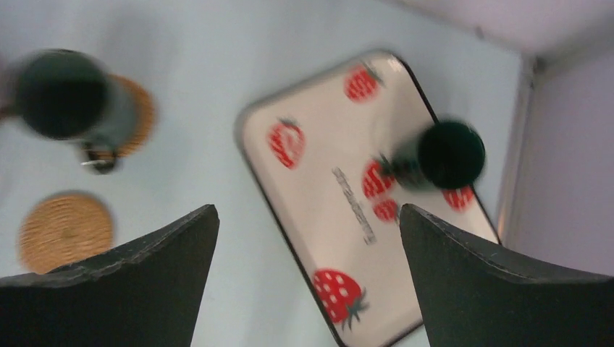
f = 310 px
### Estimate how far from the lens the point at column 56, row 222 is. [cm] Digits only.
36.0

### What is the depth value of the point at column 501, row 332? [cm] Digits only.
7.0

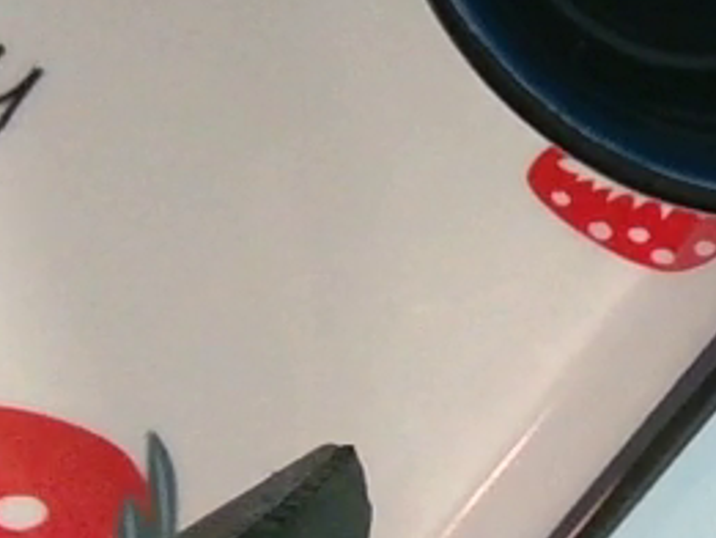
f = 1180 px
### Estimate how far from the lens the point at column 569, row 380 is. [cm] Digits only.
22.2

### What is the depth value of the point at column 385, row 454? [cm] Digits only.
23.1

